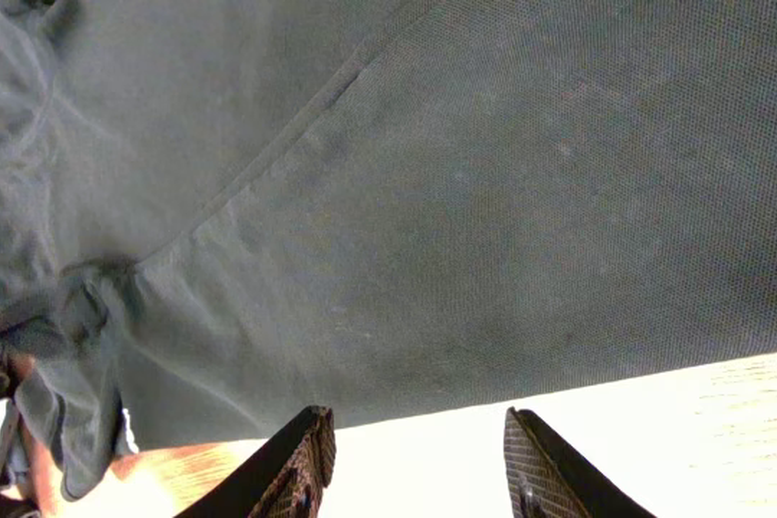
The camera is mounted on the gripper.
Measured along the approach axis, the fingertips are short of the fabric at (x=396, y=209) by 113 millimeters.
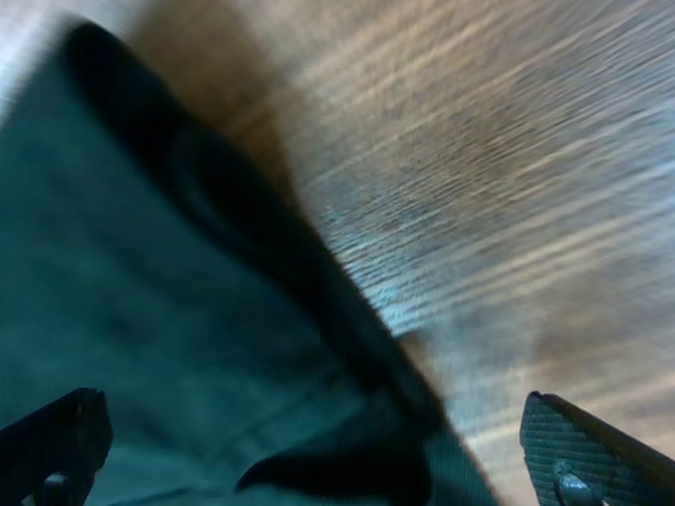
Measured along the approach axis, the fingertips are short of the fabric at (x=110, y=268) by 27 millimeters.
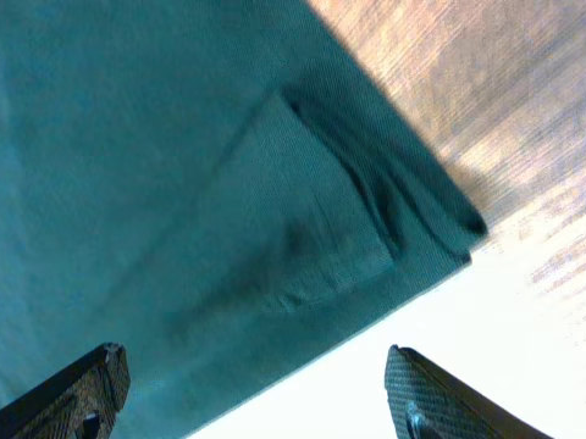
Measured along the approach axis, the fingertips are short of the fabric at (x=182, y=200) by 109 millimeters.
